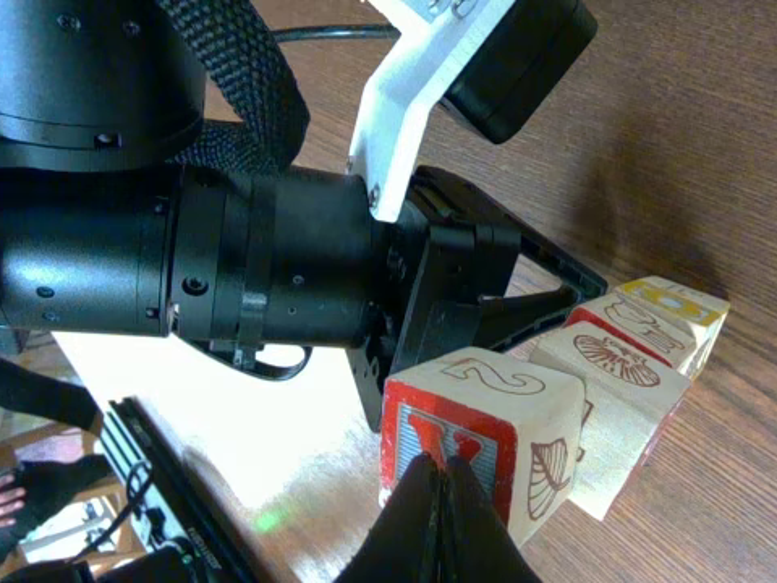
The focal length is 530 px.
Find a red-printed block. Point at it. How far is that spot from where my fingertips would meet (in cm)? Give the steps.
Where the fingertips would meet: at (437, 482), depth: about 9.5 cm
Red-printed block: at (478, 405), depth: about 9.2 cm
Ahead = object depth - fingertip depth = 9.2 - 9.5 = -0.3 cm
Right of the fingertips: about 0.7 cm
Down from the fingertips: about -1.5 cm
Distance = sqrt(ahead^2 + right^2 + down^2) = sqrt((-0.3)^2 + 0.7^2 + (-1.5)^2) = 1.7 cm
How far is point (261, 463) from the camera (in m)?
0.398
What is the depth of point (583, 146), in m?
0.233
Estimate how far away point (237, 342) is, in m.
0.152
